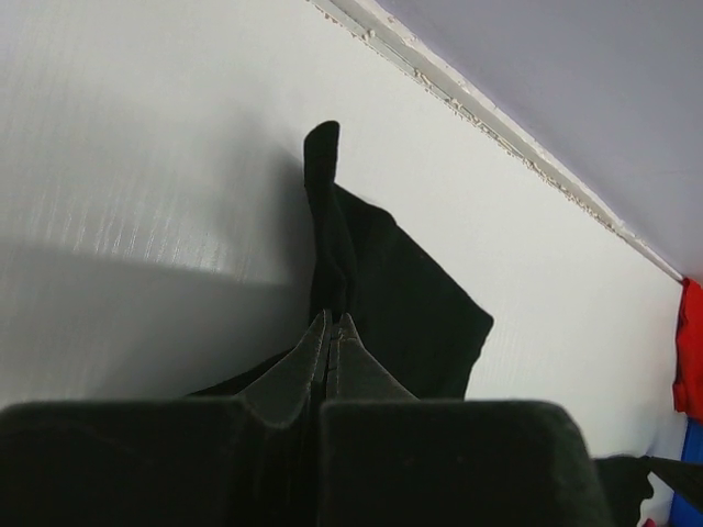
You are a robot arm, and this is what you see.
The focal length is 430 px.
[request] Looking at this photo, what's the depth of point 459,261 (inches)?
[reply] 9.8 in
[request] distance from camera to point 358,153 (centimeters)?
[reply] 19.3 cm
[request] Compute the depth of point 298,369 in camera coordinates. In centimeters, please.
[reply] 9.3 cm
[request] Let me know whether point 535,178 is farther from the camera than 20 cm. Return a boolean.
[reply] true
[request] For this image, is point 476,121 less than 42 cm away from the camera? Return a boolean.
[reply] true
